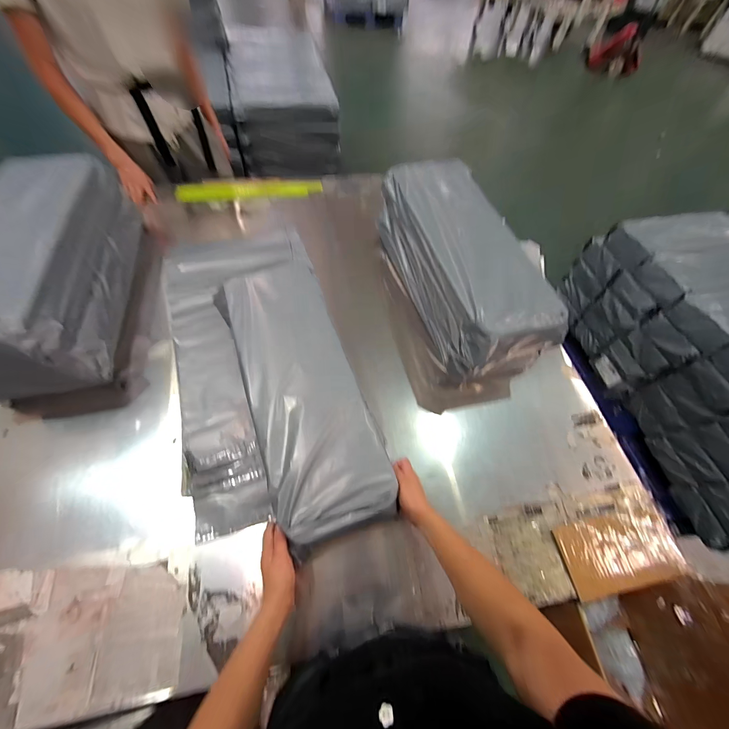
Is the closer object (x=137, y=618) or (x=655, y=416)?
(x=137, y=618)

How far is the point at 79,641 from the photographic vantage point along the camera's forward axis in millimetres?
468

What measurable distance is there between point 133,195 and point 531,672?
154.5cm

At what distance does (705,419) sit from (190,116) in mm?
2349

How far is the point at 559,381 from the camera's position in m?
0.771

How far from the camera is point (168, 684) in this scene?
0.458m

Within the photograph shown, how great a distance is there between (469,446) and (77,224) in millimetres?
1042

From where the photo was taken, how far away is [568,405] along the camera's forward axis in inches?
29.26

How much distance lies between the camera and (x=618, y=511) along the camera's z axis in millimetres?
646

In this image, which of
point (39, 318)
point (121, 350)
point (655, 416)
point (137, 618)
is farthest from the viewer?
point (655, 416)

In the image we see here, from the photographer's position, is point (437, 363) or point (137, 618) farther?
point (437, 363)

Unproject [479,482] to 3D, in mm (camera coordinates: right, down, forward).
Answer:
(241, 247, 641)

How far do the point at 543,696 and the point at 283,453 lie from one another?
0.420 metres

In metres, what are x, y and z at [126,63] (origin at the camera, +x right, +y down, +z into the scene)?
(-0.767, -0.971, 0.987)

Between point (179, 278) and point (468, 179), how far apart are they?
34.19 inches

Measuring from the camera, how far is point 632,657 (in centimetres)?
72.8

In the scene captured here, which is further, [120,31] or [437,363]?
[120,31]

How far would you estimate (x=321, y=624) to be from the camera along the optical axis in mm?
508

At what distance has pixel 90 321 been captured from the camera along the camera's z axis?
685 millimetres

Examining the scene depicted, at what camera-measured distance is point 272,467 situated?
0.525 meters

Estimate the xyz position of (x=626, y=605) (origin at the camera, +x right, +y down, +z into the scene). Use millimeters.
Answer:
(630, 578, 736)

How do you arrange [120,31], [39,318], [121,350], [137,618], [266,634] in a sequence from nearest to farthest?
[266,634]
[137,618]
[39,318]
[121,350]
[120,31]

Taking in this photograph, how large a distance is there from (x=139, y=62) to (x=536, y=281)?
4.668 feet
